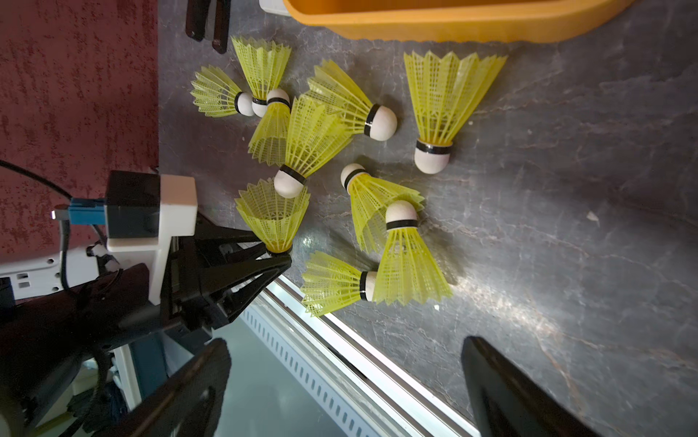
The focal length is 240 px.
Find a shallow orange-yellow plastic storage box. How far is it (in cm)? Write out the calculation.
Position in the image: (405, 20)
Edges: (299, 21), (606, 21)
Apparent size = 606 - 299 = 307 px
Real size ~ 19.2 cm
Distance from the camera = focal length * real size / apparent size = 240 * 19.2 / 307 = 15.0 cm
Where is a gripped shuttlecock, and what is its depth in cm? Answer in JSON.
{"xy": [449, 82], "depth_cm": 15.0}
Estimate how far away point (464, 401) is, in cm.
21.7
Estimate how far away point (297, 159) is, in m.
0.222
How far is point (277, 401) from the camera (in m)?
0.392
